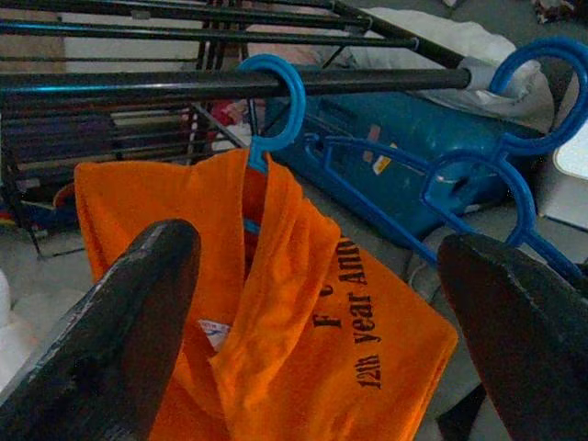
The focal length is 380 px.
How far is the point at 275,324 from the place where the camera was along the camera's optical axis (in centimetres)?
22.7

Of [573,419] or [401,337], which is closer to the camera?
[573,419]

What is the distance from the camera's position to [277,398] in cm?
23.9

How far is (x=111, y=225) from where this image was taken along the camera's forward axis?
0.752ft

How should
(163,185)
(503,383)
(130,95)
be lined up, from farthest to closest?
1. (163,185)
2. (130,95)
3. (503,383)

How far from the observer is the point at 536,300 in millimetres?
66

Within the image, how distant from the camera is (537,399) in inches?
2.59

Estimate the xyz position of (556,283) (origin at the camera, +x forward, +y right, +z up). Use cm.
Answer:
(7.1, 5.0, -1.2)

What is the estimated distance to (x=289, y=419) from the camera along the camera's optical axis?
0.238 m

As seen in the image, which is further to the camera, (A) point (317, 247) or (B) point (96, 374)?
(A) point (317, 247)

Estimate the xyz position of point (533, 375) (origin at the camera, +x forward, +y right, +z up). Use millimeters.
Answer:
(66, 42, -28)

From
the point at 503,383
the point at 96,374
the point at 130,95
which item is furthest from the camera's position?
the point at 130,95

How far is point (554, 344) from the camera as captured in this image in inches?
2.41

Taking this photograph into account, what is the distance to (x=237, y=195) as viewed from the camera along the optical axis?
232 mm

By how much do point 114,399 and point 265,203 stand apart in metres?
0.173

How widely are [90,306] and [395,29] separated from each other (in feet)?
1.558

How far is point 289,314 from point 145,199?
0.117 m

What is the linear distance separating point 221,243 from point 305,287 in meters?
0.060

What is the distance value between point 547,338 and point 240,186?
0.191 meters

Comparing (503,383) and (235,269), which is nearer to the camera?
(503,383)

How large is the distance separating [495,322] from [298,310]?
0.540 feet

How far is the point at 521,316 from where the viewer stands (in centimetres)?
6.8

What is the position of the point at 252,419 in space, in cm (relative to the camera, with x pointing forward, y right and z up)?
(22.6, -2.8, -12.2)
